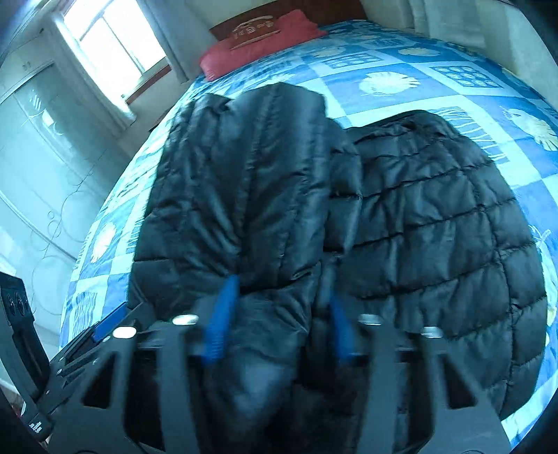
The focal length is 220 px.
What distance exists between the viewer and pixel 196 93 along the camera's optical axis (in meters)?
1.027

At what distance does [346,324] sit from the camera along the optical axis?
76 millimetres

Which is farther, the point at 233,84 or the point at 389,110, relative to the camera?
the point at 233,84

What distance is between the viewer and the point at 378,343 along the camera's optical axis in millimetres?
61

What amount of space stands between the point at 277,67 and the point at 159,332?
2.895 feet

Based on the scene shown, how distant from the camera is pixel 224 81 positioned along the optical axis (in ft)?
2.947

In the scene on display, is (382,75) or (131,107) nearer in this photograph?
(382,75)

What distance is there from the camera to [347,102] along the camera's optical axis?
12.88 inches

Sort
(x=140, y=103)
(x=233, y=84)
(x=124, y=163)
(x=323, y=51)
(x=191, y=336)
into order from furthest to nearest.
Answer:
(x=124, y=163) > (x=140, y=103) > (x=233, y=84) > (x=323, y=51) > (x=191, y=336)

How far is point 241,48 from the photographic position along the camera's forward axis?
984mm

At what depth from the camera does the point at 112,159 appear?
75.41 inches

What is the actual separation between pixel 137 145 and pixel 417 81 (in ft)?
8.672

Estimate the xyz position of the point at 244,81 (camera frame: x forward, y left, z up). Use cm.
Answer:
(69.7, 13.3, 57.3)

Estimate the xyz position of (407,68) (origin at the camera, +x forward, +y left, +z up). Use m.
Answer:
(0.344, -0.314, 0.387)

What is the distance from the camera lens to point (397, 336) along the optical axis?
64 millimetres

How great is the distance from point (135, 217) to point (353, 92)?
0.517m

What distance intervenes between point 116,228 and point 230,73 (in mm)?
1058

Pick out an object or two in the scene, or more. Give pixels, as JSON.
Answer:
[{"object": "jacket", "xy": [435, 222]}, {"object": "pale wardrobe", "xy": [31, 181]}]
